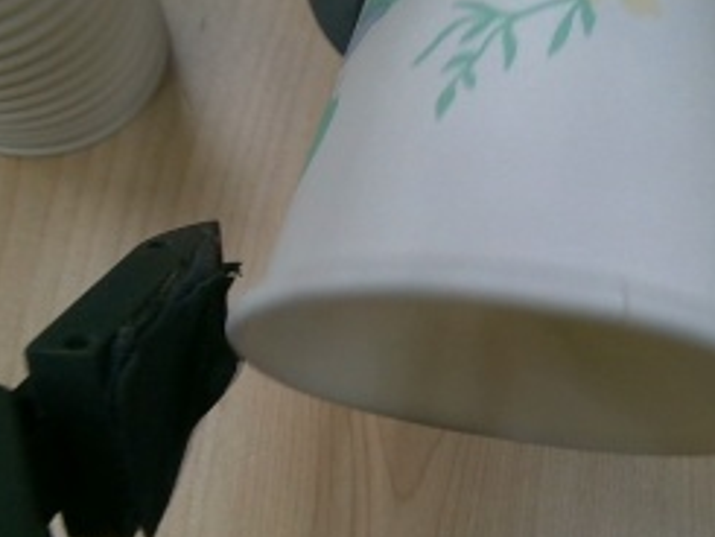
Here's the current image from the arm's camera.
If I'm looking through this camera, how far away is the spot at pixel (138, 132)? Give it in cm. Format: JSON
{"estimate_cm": 19.0}
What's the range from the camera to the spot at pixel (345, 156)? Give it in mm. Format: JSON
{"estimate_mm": 64}
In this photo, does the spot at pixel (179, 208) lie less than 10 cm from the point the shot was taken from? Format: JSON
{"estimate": false}
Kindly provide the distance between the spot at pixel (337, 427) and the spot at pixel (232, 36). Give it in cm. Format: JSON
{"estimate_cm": 12.3}
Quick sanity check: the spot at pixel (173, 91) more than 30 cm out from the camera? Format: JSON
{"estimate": false}
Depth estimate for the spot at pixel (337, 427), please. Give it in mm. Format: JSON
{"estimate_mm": 172}
